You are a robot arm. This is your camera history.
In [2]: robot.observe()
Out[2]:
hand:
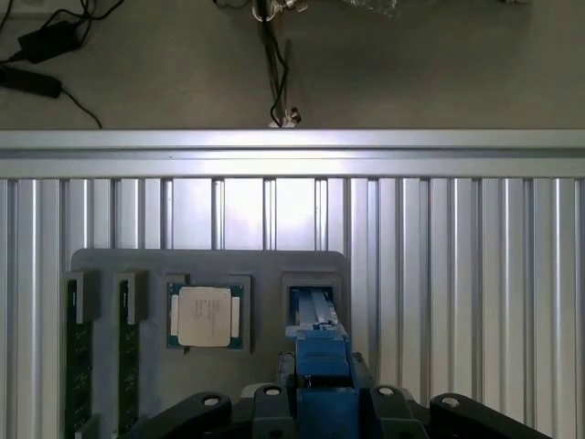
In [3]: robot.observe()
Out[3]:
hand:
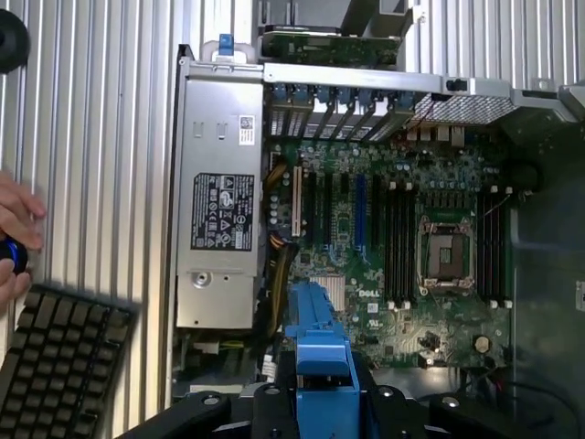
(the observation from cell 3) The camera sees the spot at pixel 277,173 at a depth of 0.387 metres.
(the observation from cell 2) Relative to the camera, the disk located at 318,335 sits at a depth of 0.125 metres.
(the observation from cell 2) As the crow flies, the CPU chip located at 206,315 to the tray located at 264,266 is 0.054 metres.
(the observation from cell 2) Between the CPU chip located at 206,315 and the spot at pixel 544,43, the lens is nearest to the CPU chip located at 206,315.
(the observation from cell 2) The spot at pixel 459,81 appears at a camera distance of 1.118 metres.
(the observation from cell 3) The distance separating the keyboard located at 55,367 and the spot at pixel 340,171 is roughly 0.411 metres.
